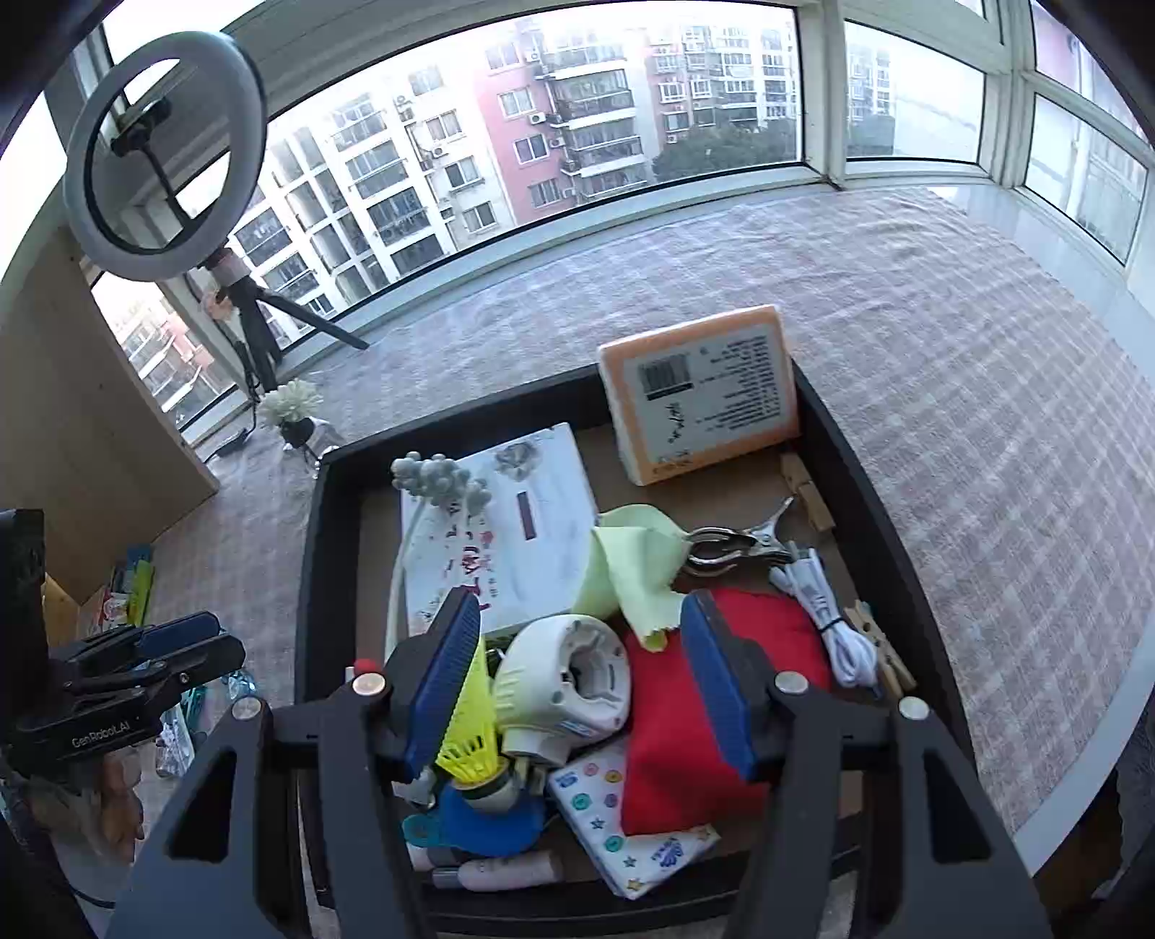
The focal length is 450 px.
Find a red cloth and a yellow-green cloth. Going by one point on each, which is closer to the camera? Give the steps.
Red cloth: at (679, 784), depth ≈ 14.9 cm
Yellow-green cloth: at (639, 549), depth ≈ 20.8 cm
Depths: 14.9 < 20.8
Closer to the camera: red cloth
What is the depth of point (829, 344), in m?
0.324
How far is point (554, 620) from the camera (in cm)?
18.8
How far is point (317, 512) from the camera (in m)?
0.280
